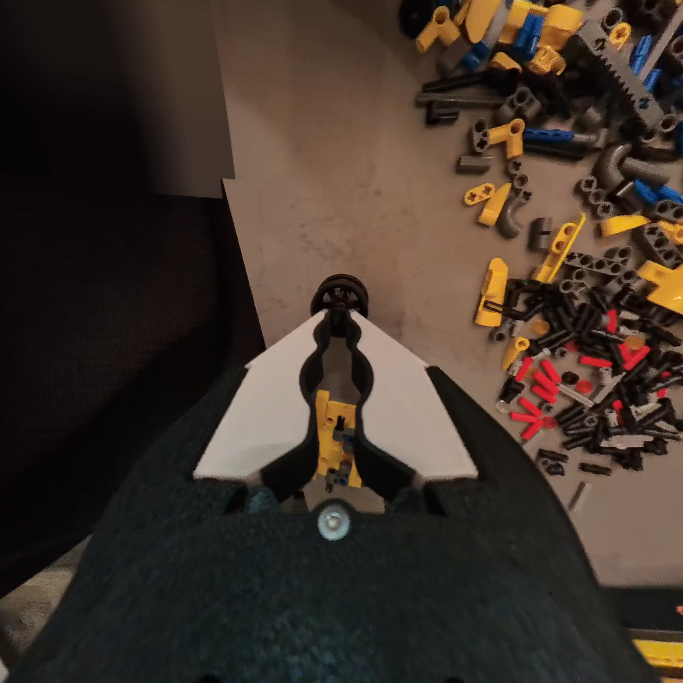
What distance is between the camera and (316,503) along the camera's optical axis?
226mm

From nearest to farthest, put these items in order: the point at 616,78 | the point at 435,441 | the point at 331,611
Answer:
the point at 331,611 → the point at 435,441 → the point at 616,78

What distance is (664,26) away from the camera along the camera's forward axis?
128mm

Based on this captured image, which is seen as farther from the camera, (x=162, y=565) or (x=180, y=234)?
(x=180, y=234)

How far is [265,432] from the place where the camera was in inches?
2.90

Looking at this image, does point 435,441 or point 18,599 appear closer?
point 435,441

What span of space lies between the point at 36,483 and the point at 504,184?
1.006ft

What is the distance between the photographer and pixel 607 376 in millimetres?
165

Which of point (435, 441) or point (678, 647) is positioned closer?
point (435, 441)

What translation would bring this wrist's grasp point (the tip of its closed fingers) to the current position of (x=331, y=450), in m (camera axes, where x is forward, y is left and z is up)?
(0.047, 0.007, -0.090)

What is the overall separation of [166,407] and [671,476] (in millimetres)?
347

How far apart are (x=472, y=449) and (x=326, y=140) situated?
0.172m

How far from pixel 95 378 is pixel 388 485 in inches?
7.38

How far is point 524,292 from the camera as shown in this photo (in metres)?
0.163

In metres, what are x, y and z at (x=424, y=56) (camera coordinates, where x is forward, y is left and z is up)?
(0.146, -0.042, 0.145)

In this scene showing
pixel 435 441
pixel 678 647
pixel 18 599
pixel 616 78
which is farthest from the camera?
pixel 18 599

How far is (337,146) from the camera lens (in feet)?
0.530

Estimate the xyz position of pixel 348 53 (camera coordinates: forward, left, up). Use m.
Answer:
(0.150, -0.004, 0.151)

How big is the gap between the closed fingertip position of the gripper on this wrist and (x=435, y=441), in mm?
93

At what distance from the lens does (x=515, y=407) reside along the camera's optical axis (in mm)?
185

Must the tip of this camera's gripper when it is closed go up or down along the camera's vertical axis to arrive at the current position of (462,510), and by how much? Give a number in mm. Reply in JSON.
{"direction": "down", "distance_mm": 48}

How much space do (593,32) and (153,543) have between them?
0.232 metres

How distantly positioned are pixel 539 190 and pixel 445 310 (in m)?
0.078

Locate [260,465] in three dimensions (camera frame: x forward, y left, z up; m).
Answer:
(0.066, 0.019, -0.028)

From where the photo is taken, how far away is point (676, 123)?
0.133 metres

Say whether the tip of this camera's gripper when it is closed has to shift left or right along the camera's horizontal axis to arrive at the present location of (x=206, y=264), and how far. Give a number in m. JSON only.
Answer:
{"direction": "left", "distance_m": 0.110}

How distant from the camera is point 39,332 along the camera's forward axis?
0.485 feet
